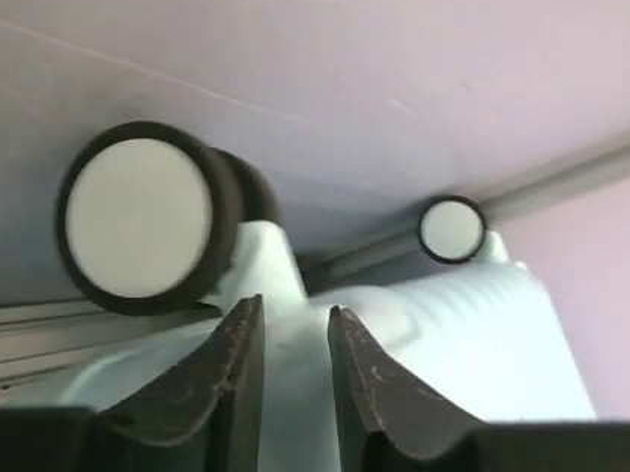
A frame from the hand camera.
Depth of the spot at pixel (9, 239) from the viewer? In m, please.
About 0.266 m.
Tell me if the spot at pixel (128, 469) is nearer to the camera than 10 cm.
Yes
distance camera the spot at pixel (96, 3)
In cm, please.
13.8 cm or so.
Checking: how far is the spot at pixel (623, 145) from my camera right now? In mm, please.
Approximately 464 mm.
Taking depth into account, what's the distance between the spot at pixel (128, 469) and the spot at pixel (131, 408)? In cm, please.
Somewhere around 4.4 cm.
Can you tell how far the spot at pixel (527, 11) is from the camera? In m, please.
Somewhere near 0.215 m.
